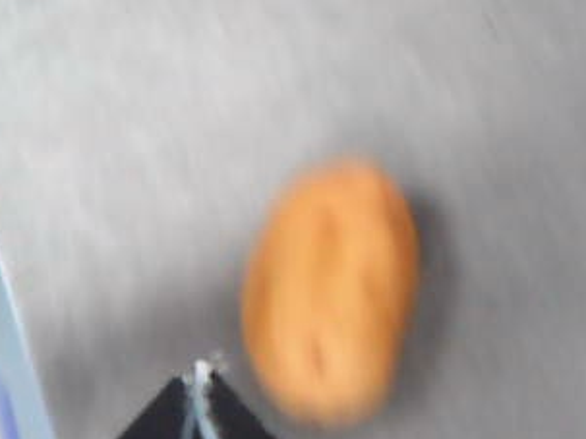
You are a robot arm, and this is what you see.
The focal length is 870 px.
Input: Please report the distance between the lens and the grey tabletop @ x=575, y=57. Use m. Return JSON.
Output: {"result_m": 0.378}
Input: How far from the grey tabletop @ x=575, y=57 is the smooth orange-brown potato @ x=333, y=291, in m? Return JSON.
Output: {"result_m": 0.156}
Input: The smooth orange-brown potato @ x=333, y=291: more than 0.6 m from the lens or not? Return JSON.
Output: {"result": false}
Input: From the camera, how far is the spot at x=6, y=95, in m? Return JSON.
Output: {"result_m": 0.464}
Input: Quick one: depth of the spot at x=362, y=407, in m? Return JSON.
Output: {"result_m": 0.314}
Input: Is it the spot at x=209, y=380 or the spot at x=314, y=211 that's farther from the camera? Return JSON.
Output: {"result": "spot at x=314, y=211"}
Input: Say whether the spot at x=91, y=58 sits closer to the lens than the spot at x=134, y=263 does. Return JSON.
Output: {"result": false}
